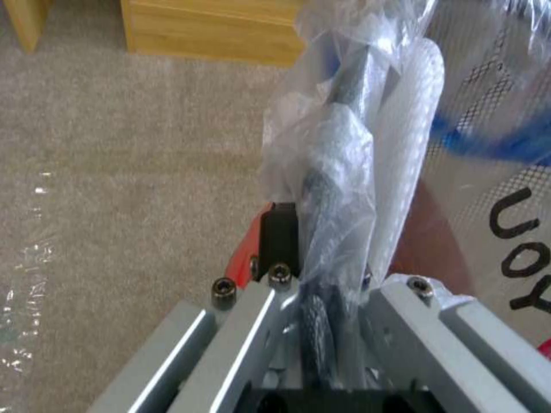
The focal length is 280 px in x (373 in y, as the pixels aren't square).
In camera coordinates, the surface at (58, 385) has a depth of 34.6 centimetres.
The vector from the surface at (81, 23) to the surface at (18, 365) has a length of 55.5 centimetres.
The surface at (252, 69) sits 69.5 centimetres from the camera.
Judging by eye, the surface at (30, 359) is 35.0 centimetres from the camera.
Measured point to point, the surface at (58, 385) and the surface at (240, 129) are 43.4 centimetres apart.
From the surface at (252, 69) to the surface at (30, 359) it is 58.5 centimetres.
